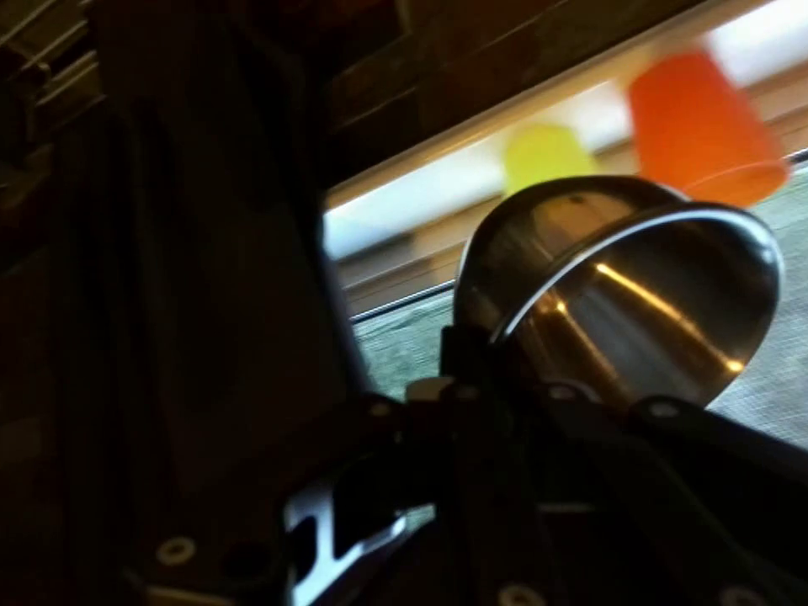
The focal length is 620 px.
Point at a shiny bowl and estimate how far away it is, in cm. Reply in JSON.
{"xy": [623, 276], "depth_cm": 21.1}
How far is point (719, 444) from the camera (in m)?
0.109
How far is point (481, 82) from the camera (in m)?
0.454
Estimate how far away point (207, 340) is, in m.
0.441
